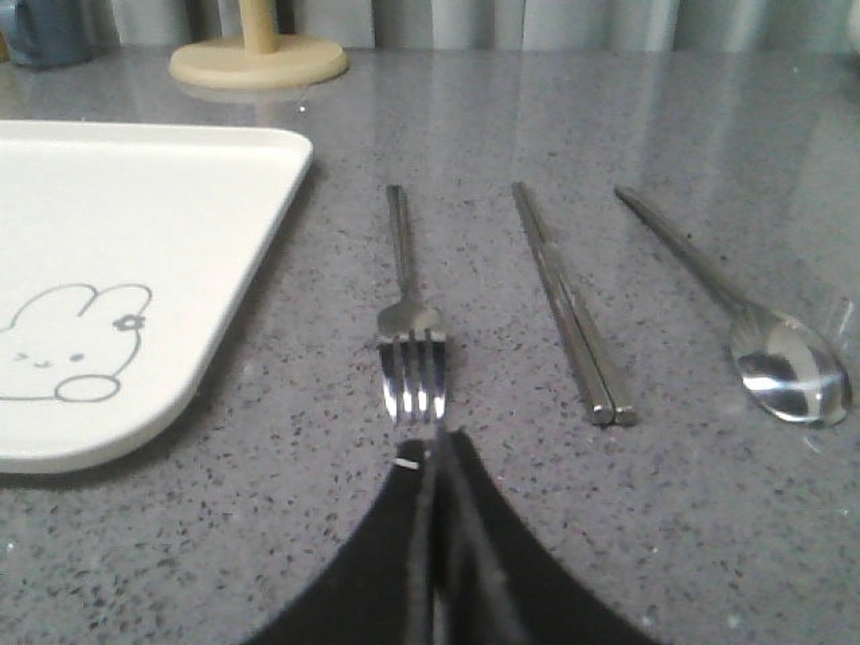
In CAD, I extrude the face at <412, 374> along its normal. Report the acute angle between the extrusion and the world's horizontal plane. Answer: about 71°
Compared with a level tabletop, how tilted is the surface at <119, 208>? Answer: about 0°
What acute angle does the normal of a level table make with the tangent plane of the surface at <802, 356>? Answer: about 70°
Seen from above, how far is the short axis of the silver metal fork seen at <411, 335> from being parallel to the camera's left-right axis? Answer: about 3°
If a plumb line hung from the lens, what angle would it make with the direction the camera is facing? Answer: about 55°
